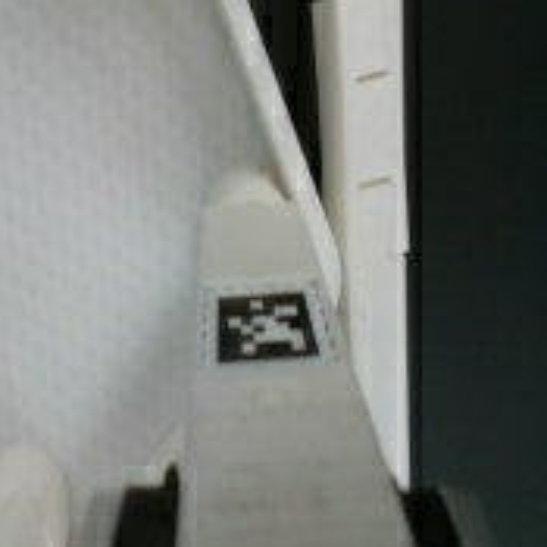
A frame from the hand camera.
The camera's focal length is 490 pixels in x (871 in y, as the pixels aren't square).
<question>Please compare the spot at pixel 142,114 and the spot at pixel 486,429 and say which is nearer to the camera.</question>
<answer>spot at pixel 142,114</answer>
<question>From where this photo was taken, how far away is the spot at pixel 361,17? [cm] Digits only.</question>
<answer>16.0</answer>
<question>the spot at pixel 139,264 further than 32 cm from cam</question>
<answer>No</answer>
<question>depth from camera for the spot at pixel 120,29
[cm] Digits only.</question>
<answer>17.0</answer>
